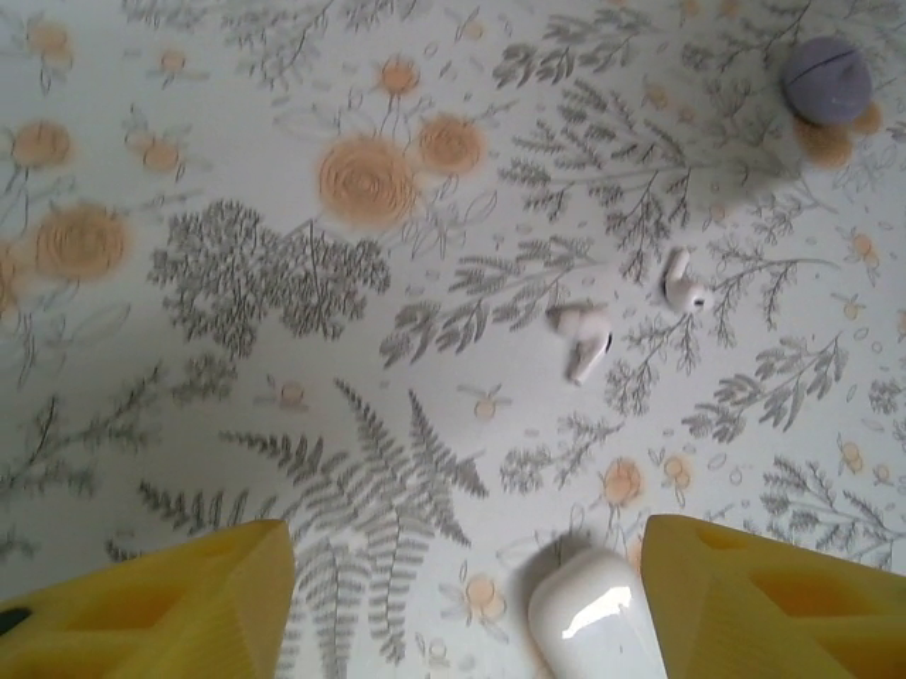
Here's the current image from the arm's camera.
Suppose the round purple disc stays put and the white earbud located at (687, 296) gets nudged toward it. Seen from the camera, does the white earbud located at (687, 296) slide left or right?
Right.
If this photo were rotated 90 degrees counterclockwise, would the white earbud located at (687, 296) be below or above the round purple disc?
Below.
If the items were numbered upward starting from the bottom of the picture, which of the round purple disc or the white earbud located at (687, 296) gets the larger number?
The round purple disc.
